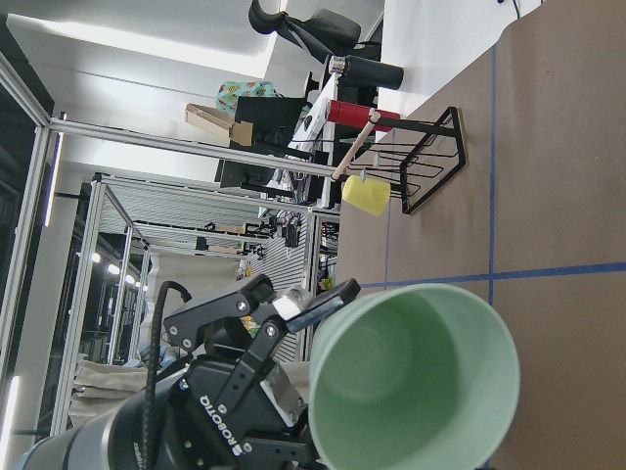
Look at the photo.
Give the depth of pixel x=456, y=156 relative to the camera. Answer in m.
0.842 m
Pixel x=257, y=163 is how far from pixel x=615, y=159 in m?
1.076 m
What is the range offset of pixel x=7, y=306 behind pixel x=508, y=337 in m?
1.054 m
